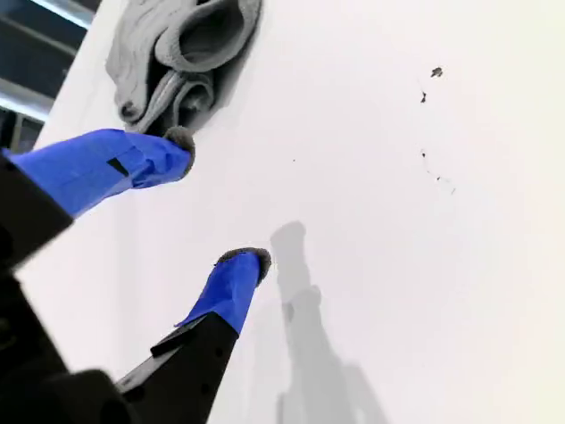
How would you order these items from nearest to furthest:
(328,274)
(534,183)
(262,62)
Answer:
(534,183) < (328,274) < (262,62)

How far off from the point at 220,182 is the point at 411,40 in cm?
10.9

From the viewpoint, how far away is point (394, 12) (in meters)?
0.149

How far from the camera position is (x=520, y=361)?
0.095 m

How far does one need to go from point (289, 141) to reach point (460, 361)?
0.348 feet

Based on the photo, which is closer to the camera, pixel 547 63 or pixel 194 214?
pixel 547 63

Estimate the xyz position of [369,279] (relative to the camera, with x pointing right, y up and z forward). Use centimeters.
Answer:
(2.8, -2.2, 12.9)

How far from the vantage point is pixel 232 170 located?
198mm

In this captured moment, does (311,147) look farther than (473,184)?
Yes

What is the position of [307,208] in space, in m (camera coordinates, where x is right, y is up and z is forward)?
(0.010, 0.001, 0.156)

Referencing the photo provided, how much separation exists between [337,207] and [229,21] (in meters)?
0.135

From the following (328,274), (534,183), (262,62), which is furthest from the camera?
(262,62)

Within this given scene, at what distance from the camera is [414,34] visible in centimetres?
14.0

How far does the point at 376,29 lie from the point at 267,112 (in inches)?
2.37

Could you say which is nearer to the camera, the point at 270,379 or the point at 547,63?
the point at 547,63

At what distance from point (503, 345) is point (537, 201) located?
0.119 ft

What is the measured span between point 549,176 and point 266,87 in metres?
0.131

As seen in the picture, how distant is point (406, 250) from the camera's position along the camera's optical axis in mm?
122

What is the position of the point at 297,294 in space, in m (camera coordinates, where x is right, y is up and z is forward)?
(0.006, -0.030, 0.148)

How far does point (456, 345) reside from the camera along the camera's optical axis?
10.6cm

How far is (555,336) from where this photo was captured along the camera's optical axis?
0.091 meters

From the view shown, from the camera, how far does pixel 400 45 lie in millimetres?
143

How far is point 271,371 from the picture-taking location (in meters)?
0.148
